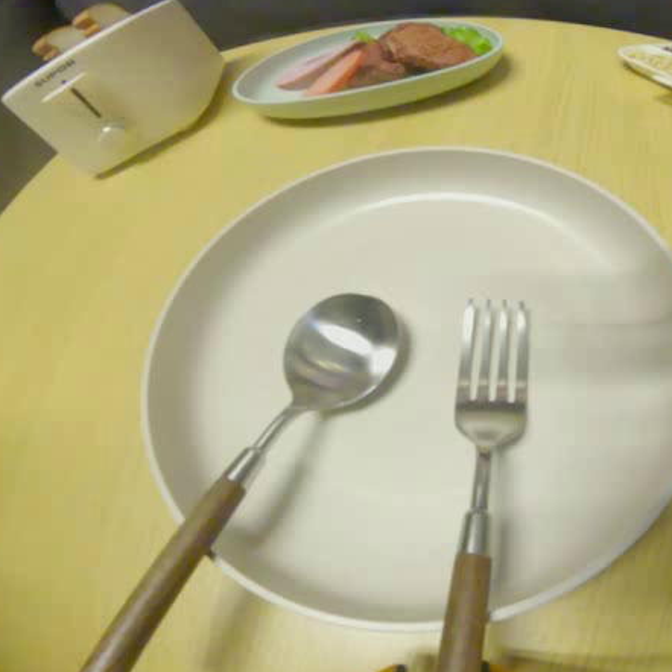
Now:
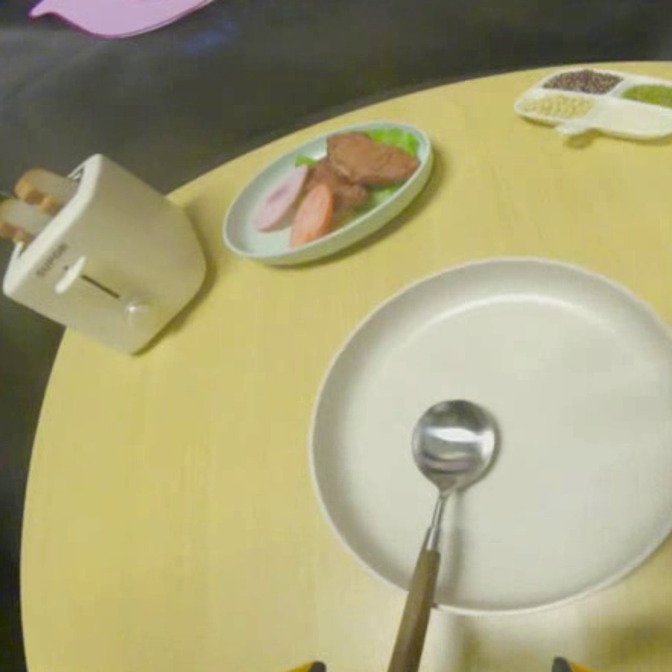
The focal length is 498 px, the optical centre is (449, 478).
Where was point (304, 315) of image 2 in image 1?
[268, 170]
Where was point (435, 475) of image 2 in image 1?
[299, 383]
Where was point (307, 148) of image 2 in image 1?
[375, 28]
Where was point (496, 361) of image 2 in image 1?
[450, 268]
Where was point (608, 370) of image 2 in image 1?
[591, 325]
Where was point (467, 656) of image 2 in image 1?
[246, 636]
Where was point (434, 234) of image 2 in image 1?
[459, 125]
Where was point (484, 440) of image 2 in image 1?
[379, 357]
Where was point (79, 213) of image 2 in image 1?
[104, 36]
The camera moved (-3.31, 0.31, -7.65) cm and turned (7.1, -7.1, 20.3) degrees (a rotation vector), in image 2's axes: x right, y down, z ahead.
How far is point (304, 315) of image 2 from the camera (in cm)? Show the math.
Match in image 1: (268, 170)
Lens distortion: too large to triangulate
Depth ≈ 35.0 cm
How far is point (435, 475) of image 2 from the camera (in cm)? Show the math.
Match in image 1: (299, 383)
Lens distortion: too large to triangulate
Depth ≈ 26.4 cm
